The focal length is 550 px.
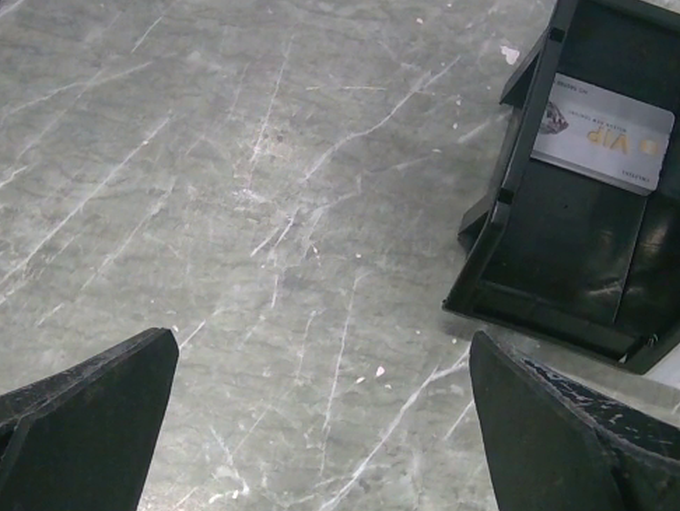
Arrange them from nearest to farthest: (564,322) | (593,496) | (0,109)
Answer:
(593,496)
(564,322)
(0,109)

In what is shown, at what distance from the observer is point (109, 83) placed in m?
0.354

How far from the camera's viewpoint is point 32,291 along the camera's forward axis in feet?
1.092

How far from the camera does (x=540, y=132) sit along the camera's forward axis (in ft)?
1.125

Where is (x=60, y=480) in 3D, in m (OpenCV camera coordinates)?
(-0.049, 0.040, 0.095)

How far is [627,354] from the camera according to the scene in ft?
0.978

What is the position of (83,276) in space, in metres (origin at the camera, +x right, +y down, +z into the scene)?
(-0.157, 0.013, 0.335)

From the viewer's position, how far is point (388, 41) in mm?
362

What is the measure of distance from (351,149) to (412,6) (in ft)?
0.348

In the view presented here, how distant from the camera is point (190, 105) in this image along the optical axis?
0.353m

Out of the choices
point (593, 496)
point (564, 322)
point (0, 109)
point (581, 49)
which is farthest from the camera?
point (0, 109)

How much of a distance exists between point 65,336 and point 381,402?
195mm

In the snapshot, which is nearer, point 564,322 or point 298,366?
point 564,322

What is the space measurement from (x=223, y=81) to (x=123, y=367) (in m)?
0.271

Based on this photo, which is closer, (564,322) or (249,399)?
(564,322)

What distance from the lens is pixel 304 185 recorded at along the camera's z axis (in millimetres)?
346

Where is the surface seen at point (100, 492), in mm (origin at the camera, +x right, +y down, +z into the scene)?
(-49, 49, 110)

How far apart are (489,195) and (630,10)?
11.7cm

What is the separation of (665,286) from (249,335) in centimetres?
24.1

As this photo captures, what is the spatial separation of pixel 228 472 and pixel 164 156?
0.649 feet

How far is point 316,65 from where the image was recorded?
0.359 meters

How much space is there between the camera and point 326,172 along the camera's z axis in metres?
0.348

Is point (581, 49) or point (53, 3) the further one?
point (53, 3)
